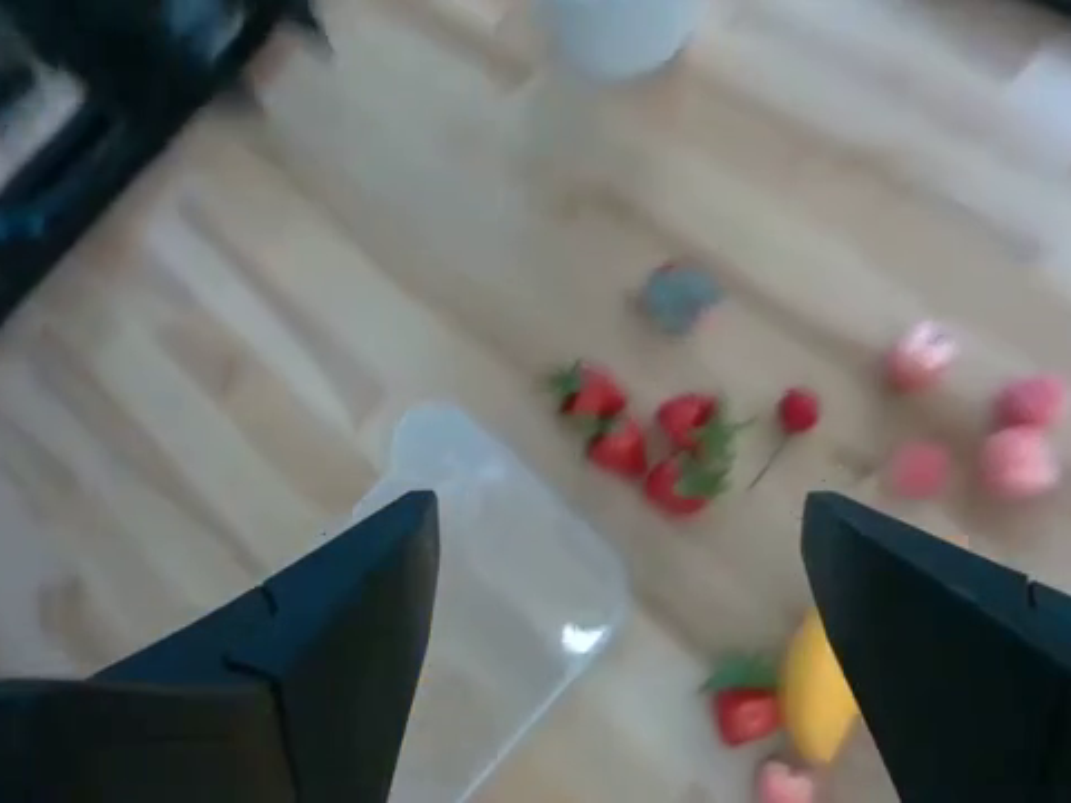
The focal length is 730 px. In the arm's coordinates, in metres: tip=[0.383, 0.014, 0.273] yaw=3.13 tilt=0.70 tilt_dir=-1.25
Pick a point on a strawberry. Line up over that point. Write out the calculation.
Strawberry: pixel (616, 444)
Where the gripper would land: (743, 593)
Offset right in the image ≈ -0.058 m
Offset up in the image ≈ 0.072 m
Image right, in the arm's axes = (cos(yaw), sin(yaw)) = (cos(3.13), sin(3.13)) = (-1.000, 0.012)
Image up, in the arm's axes = (-sin(yaw), cos(yaw)) = (-0.012, -1.000)
Move = offset right × image right + offset up × image up = -0.058 × (-1.000, 0.012) + 0.072 × (-0.012, -1.000) = (0.057, -0.073) m
New position = tip + move = (0.383, 0.014) + (0.057, -0.073) = (0.440, -0.059) m
Length of the move = √(0.057² + (-0.073)²) = 0.093 m
Lined up to begin with (within 0.02 m)? 0.093 ≥ 0.02, so no
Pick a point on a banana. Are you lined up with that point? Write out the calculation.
Banana: pixel (815, 694)
Where the gripper would land: (743, 593)
Offset right in the image ≈ 0.030 m
Offset up in the image ≈ -0.045 m
Image right, in the arm's axes = (cos(yaw), sin(yaw)) = (cos(3.13), sin(3.13)) = (-1.000, 0.012)
Image up, in the arm's axes = (-sin(yaw), cos(yaw)) = (-0.012, -1.000)
Move = offset right × image right + offset up × image up = 0.030 × (-1.000, 0.012) + (-0.045) × (-0.012, -1.000) = (-0.029, 0.045) m
New position = tip + move = (0.383, 0.014) + (-0.029, 0.045) = (0.354, 0.059) m
Length of the move = √((-0.029)² + 0.045²) = 0.054 m
Lined up (within 0.02 m)? 0.054 ≥ 0.02, so no
